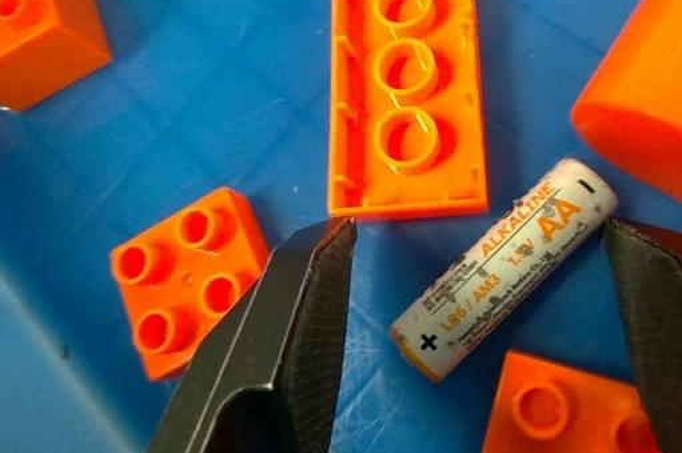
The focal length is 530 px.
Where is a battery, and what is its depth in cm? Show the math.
Pixel: (487, 283)
Opposite edges: (409, 359), (596, 175)
Span in pixels = √((596 - 409)² + (359 - 175)²) = 262 px
Real span ≈ 4.9 cm
Distance from the camera = focal length × real span / span in pixels = 530 × 4.9 / 262 = 9.9 cm
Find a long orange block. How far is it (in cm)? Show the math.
Pixel: (407, 152)
Opposite edges: (332, 78), (478, 68)
Span in pixels = √((478 - 332)² + (78 - 68)²) = 146 px
Real span ≈ 3.1 cm
Distance from the camera = focal length × real span / span in pixels = 530 × 3.1 / 146 = 11.3 cm
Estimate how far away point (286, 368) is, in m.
0.061
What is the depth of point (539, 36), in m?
0.120
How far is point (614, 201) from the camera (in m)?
0.100
